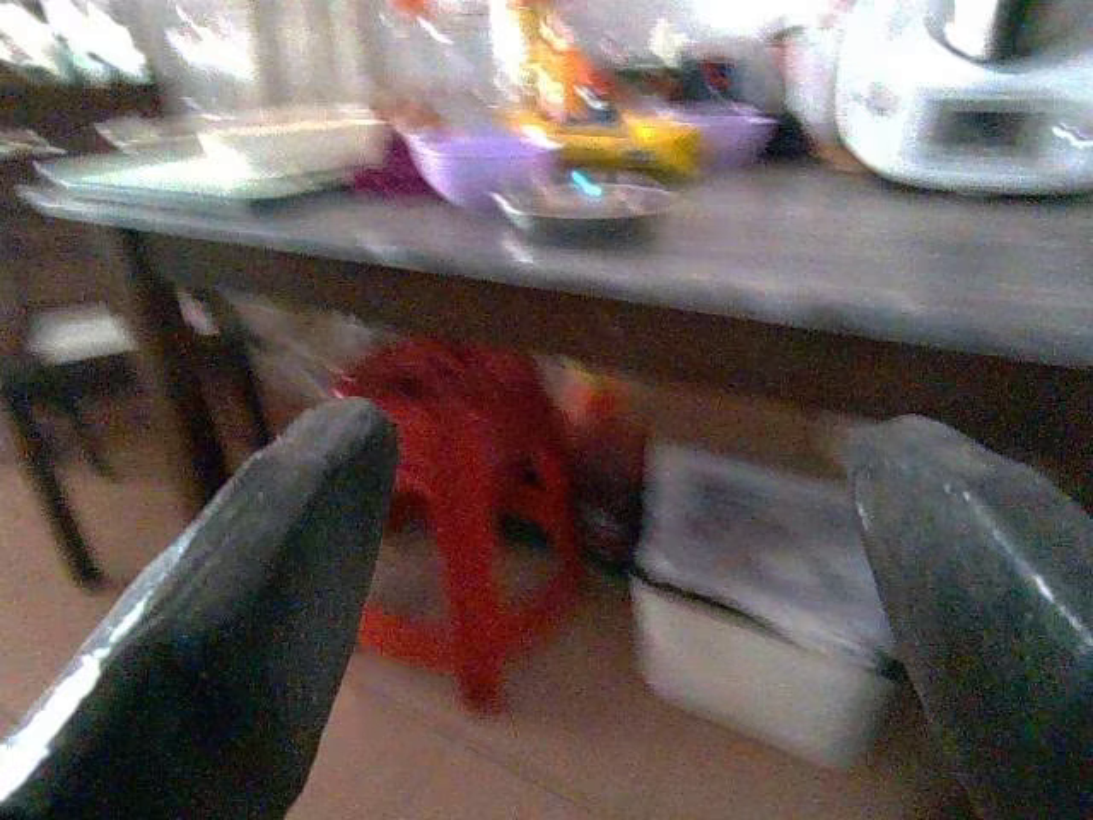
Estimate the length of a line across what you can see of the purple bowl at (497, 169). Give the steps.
True size ≈ 12.8 cm
Edge pixels: (420, 172), (551, 168)
Apparent size = √((551 - 420)² + (172 - 168)²) = 131 px
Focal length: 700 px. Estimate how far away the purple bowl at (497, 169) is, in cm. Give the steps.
Depth = focal length · true size / apparent size = 700 · 12.8 / 131 = 68.4 cm
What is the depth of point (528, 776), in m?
0.909
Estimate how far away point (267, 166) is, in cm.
78.7
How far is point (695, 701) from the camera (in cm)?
97.6
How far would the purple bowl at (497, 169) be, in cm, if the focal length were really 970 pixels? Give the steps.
Depth = focal length · true size / apparent size = 970 · 12.8 / 131 = 94.8 cm
